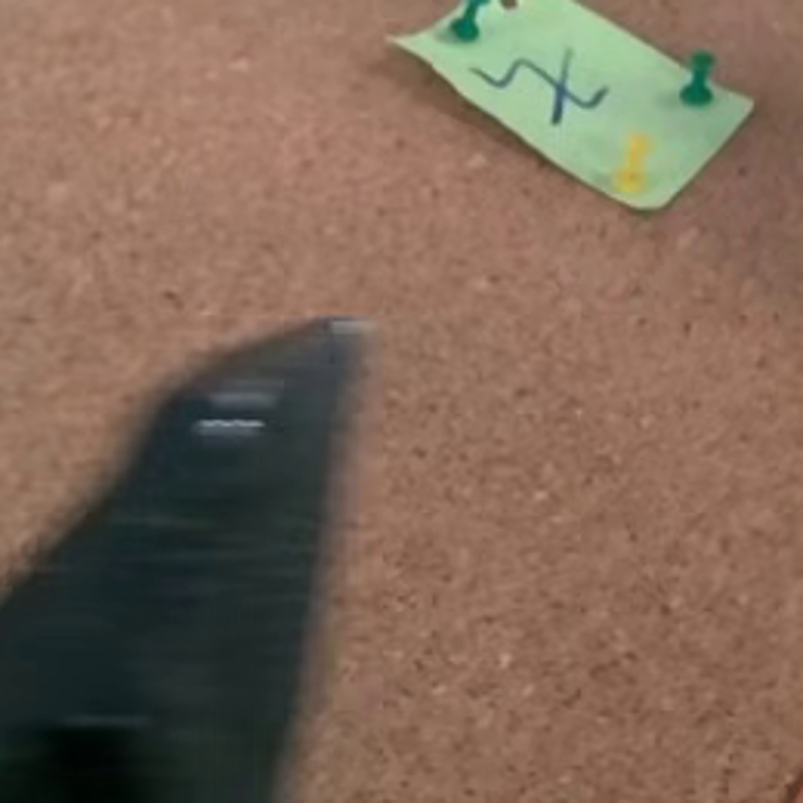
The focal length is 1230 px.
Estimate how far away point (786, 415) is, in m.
0.235
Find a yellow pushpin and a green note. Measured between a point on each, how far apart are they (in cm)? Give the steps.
Yellow pushpin: at (631, 180), depth ≈ 27.3 cm
Green note: at (569, 81), depth ≈ 29.5 cm
Gap in the image plane ≈ 2.9 cm
Depth gap = 29.5 - 27.3 = 2.2 cm
Total distance = √(gap in the image plane² + depth gap²) = √(2.9² + 2.2²) = 3.6 cm
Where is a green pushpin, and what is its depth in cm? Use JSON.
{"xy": [693, 94], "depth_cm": 29.4}
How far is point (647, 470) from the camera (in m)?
0.222
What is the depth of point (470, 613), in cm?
19.8
